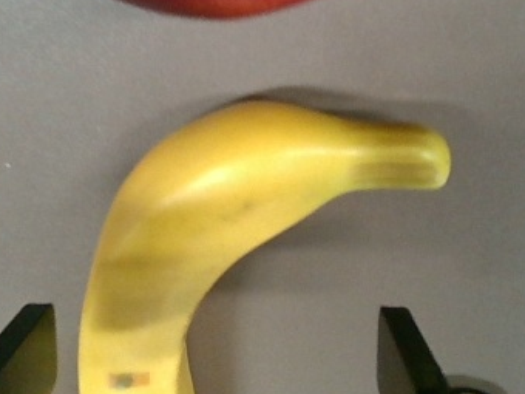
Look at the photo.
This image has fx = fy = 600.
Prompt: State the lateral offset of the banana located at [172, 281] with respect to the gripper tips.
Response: 0.011 m to the left

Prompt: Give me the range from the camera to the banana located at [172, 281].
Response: 0.160 m

